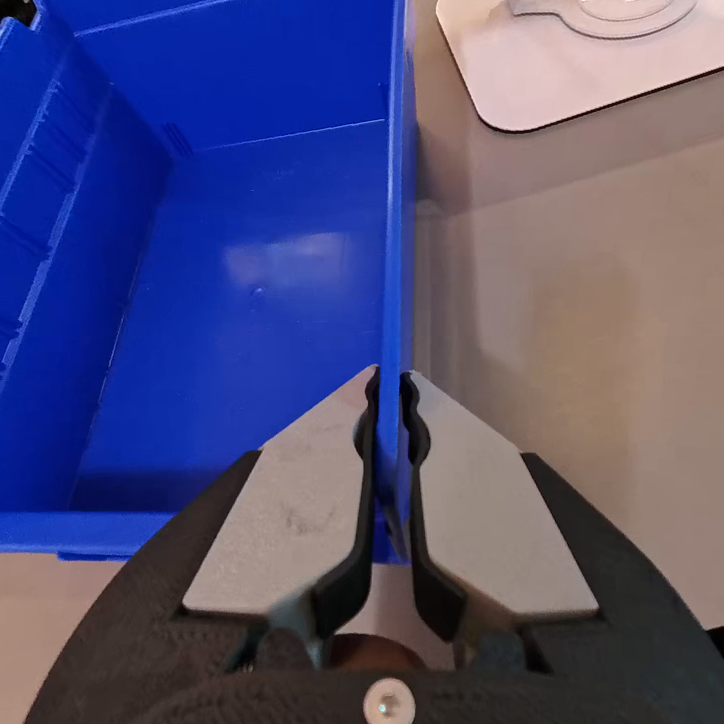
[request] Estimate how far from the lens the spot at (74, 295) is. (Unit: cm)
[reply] Roughly 25.8 cm from the viewpoint.
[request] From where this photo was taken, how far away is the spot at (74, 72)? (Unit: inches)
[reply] Close to 11.1 in.
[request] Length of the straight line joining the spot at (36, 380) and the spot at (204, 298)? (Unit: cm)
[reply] ~9.5 cm
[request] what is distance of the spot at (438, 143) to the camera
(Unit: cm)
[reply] 28.8 cm from the camera.
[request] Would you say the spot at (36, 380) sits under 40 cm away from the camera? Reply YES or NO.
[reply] YES
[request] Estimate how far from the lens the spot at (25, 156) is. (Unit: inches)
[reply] The spot at (25, 156) sits about 9.6 in away.
